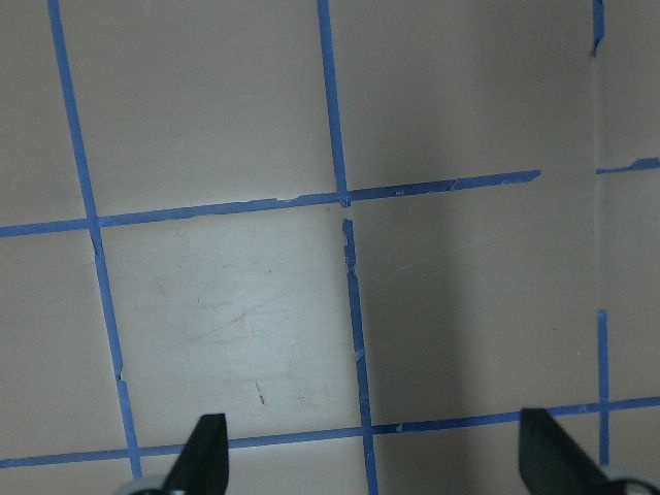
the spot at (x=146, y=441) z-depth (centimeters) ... 49.0
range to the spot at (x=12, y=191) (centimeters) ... 44.9
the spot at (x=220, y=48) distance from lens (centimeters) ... 42.9
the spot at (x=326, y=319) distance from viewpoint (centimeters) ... 46.9
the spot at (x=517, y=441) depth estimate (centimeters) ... 49.0
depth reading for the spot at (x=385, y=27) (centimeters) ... 42.7
